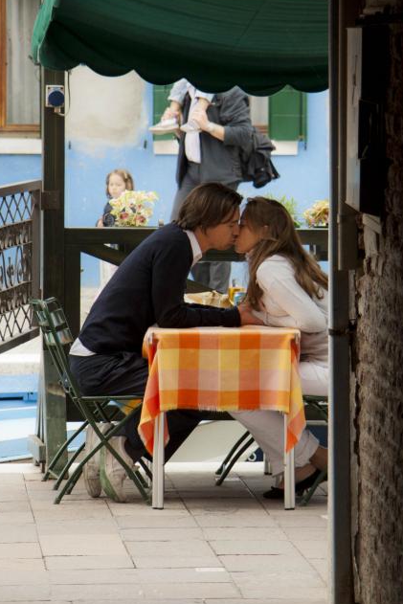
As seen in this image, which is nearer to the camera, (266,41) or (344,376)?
(344,376)

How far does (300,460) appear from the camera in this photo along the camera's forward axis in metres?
13.9

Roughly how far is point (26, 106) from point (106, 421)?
17744 mm

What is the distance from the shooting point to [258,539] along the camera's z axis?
12380 mm

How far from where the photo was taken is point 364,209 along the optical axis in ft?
29.6

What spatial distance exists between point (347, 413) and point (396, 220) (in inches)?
63.2

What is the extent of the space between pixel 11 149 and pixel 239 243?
17344mm

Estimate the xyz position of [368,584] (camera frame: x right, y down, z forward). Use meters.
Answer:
(0.56, 0.95, 9.60)

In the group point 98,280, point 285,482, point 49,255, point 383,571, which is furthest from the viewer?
point 98,280

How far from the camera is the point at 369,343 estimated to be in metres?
9.52

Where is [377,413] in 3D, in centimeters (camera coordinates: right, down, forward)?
(57, 36, 923)

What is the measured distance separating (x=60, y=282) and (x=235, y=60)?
1644mm

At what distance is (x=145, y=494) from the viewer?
13.8m

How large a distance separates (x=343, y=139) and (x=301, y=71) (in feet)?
22.2

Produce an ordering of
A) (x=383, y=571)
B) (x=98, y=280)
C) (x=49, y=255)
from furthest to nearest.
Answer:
(x=98, y=280)
(x=49, y=255)
(x=383, y=571)

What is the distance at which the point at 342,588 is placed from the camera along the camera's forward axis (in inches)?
393

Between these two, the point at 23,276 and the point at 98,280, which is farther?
the point at 98,280

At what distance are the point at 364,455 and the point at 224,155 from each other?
11.0 m

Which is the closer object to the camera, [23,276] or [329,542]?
[329,542]

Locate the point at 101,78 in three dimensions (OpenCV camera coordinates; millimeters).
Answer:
(-1070, -2396, 30498)

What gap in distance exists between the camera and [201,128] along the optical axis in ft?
66.6

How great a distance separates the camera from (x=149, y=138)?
30.8m

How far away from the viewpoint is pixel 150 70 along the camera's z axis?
51.4 feet
